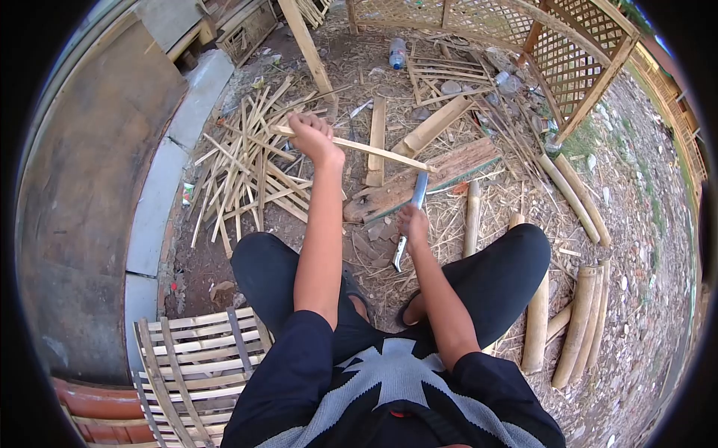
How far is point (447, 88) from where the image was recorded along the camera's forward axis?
0.952m

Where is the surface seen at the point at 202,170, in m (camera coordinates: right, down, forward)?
(-0.780, -0.292, 0.874)

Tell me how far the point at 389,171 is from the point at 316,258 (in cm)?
60.8

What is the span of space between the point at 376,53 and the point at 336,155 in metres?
1.174

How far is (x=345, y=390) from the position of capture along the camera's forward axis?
271 millimetres

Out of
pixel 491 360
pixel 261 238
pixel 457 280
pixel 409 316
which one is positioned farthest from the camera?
pixel 409 316

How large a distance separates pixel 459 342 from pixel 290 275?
32.4 cm

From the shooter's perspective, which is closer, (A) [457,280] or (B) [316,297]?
(B) [316,297]

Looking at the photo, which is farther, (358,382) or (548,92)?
(548,92)

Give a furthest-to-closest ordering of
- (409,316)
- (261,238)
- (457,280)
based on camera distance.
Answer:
1. (409,316)
2. (457,280)
3. (261,238)

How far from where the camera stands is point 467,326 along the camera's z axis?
38.0 centimetres

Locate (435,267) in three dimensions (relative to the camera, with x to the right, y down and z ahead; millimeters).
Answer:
(154, 81, 486)

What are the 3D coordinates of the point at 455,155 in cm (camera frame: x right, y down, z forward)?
(36.3, -30.6, 83.9)

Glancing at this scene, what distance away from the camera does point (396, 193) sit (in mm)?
813

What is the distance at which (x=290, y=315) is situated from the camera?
332mm

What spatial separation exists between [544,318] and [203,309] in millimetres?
1341

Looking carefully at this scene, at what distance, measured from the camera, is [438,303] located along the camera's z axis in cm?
42.5

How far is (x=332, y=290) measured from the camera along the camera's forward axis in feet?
1.215

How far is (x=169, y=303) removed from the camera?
0.754 m

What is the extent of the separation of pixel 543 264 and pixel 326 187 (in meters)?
0.443

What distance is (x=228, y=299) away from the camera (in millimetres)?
770

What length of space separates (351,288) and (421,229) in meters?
0.305
